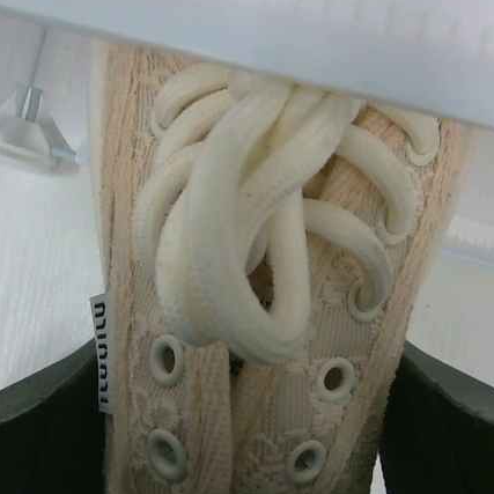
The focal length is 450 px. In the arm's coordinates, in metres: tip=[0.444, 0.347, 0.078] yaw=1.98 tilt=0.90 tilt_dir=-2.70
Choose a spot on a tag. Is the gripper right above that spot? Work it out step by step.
Tag: at (103, 349)
Going straight down, the gripper lands at: (248, 330)
Error right in the image ≈ -0.027 m
Error up in the image ≈ 0.001 m
Image right, in the arm's axes = (cos(yaw), sin(yaw)) = (cos(1.98), sin(1.98)) = (-0.398, 0.917)
Image up, in the arm's axes = (-sin(yaw), cos(yaw)) = (-0.917, -0.398)
Move = error right × image right + error up × image up = -0.027 × (-0.398, 0.917) + 0.001 × (-0.917, -0.398) = (0.010, -0.025) m
New position = tip + move = (0.444, 0.347) + (0.010, -0.025) = (0.454, 0.322) m
Distance to move = √(0.010² + (-0.025)²) = 0.027 m
Lined up (within 0.02 m)? 0.027 ≥ 0.02, so no
